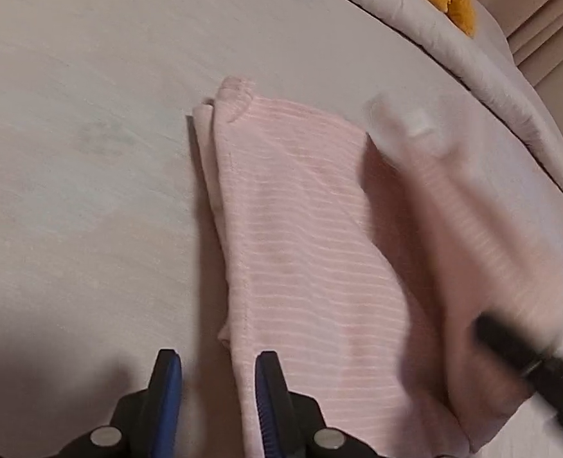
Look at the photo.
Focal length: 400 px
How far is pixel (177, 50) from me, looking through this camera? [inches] It's roughly 10.8 inches from the lens.
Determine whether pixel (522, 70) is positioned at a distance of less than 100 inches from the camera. yep
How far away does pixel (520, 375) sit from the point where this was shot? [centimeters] Roughly 16.1 centimeters.
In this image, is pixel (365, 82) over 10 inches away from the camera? yep
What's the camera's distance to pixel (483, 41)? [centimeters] Estimated at 93.8 centimeters.
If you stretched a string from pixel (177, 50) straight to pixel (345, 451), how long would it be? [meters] They're about 0.287 meters apart.
